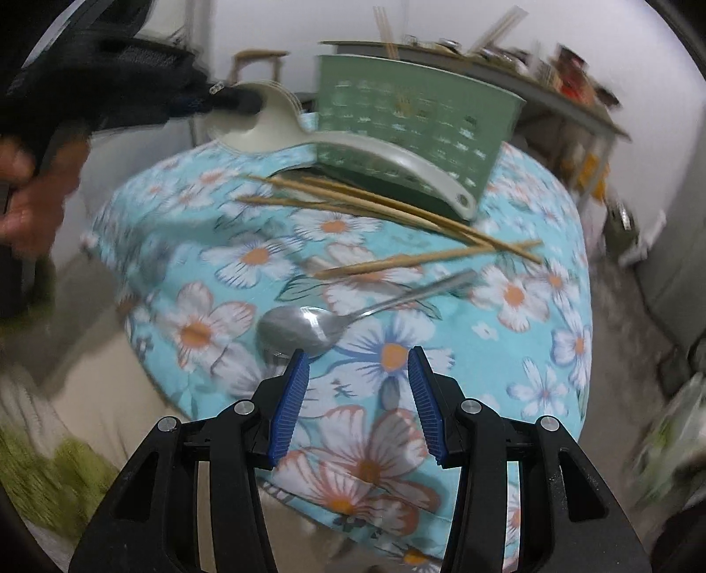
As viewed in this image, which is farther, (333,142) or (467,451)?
(333,142)

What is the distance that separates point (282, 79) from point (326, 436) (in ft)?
5.73

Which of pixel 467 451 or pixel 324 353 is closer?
pixel 467 451

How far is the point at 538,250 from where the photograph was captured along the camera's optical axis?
0.23 meters

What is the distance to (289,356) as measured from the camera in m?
0.13

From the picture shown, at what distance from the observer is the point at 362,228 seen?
0.22 metres

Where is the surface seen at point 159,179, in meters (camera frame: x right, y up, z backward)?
(-0.262, 0.144, -0.259)

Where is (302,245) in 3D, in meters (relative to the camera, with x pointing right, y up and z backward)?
(-0.043, 0.033, -0.196)

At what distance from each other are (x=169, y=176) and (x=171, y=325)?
250 mm

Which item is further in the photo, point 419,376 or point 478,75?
point 478,75

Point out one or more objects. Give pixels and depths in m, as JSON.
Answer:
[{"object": "metal spoon", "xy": [309, 326], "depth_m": 0.142}, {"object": "green perforated holder", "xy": [411, 119], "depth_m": 0.196}]

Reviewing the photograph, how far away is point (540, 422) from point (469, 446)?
0.082ft

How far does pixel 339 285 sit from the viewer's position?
178 millimetres

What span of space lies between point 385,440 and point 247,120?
0.20 m

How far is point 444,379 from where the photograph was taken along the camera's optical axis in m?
0.09

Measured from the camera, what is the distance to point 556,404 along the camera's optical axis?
0.13 meters

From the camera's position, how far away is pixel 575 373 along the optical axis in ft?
0.47

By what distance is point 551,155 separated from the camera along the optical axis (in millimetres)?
1109
